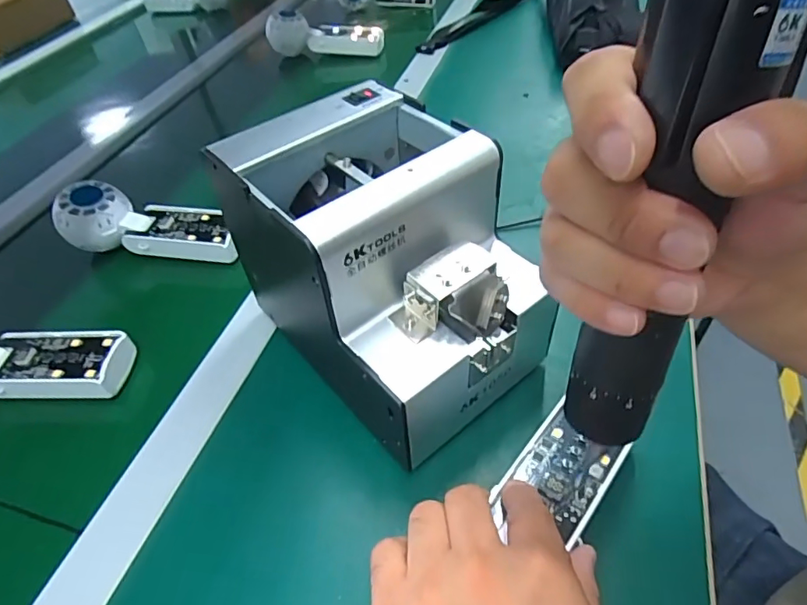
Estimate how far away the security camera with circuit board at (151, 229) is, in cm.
45.9
